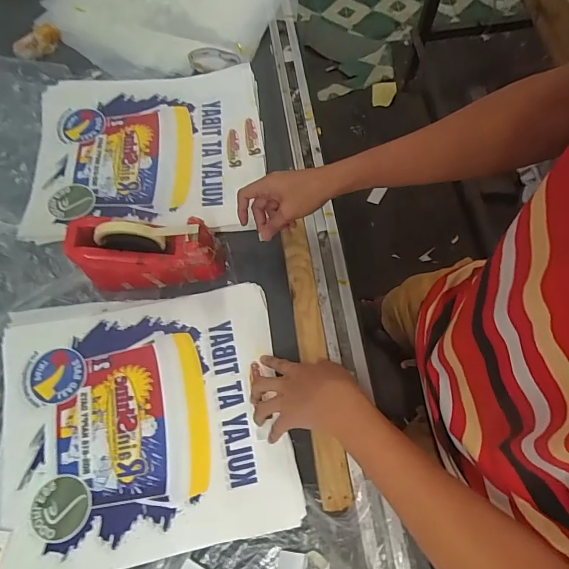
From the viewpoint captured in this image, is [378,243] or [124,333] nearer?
[124,333]

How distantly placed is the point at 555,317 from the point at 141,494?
0.503 m

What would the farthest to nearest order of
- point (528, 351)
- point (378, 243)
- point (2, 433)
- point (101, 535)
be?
point (378, 243)
point (2, 433)
point (101, 535)
point (528, 351)

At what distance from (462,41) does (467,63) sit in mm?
110

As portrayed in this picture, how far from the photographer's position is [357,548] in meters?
0.463

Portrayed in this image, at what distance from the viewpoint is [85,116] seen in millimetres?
762

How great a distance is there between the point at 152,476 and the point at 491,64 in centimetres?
199.1

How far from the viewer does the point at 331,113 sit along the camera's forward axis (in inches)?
69.37

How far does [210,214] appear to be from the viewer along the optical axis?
0.667m

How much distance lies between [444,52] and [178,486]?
178.5 centimetres

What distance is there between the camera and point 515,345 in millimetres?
342

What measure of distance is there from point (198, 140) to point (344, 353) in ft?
1.474

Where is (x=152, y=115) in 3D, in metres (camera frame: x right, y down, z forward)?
(-0.246, -0.316, 0.749)

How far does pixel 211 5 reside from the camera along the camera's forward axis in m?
0.846

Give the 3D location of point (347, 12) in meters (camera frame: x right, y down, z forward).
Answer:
(0.318, -1.384, 2.041)

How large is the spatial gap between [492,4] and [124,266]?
2.212m

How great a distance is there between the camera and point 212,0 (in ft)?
2.777

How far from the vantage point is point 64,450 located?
0.532 meters

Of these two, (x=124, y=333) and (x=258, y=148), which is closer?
(x=124, y=333)

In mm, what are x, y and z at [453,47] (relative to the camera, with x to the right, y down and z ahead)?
(676, -945, 1603)

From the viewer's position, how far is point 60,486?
516 millimetres

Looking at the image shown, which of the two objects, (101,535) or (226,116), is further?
(226,116)

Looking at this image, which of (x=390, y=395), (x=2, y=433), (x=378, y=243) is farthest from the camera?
(x=378, y=243)
